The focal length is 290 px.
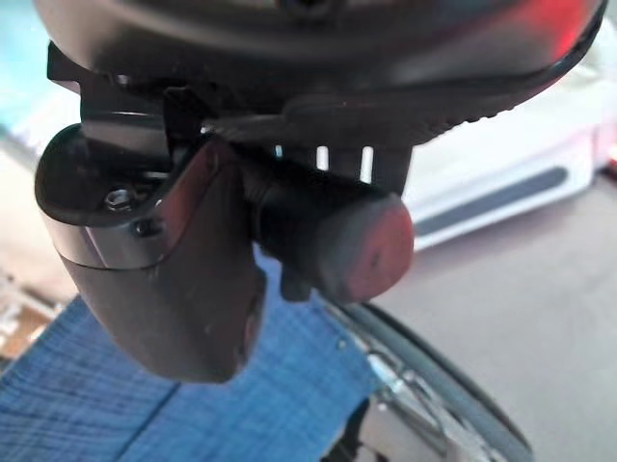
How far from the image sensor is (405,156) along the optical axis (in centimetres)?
9.4

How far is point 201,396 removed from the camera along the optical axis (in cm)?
14.8

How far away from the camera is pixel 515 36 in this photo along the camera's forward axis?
0.045 meters

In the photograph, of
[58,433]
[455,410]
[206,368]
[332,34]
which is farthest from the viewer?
[455,410]

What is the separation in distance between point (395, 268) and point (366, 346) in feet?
0.492

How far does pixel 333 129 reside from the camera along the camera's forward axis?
0.065 metres

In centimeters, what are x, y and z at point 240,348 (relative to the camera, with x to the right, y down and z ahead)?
(-1.8, 3.0, 7.9)

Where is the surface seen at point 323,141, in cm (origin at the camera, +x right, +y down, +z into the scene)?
(0.4, -2.5, 7.2)

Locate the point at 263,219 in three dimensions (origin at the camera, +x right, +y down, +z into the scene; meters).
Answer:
(-0.012, -0.006, 0.081)

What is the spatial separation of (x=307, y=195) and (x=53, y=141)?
5.6cm

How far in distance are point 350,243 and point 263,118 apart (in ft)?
0.118

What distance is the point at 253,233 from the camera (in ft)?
0.269

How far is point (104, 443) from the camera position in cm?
11.8

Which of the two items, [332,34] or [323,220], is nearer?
[332,34]

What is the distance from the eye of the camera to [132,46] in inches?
1.71

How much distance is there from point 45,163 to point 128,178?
0.016m

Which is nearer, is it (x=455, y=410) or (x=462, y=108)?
(x=462, y=108)

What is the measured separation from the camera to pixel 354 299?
8.2 cm

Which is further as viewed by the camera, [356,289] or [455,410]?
[455,410]

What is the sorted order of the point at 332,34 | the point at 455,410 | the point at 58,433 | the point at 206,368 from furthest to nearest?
the point at 455,410 > the point at 58,433 > the point at 206,368 > the point at 332,34

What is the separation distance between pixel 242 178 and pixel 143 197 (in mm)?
26

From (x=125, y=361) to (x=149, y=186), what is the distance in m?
0.090

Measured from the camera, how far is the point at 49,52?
0.164ft
